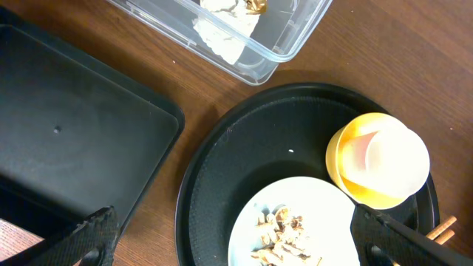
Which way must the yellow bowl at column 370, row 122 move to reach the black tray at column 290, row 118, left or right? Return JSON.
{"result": "left"}
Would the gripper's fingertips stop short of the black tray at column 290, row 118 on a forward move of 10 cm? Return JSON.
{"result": true}
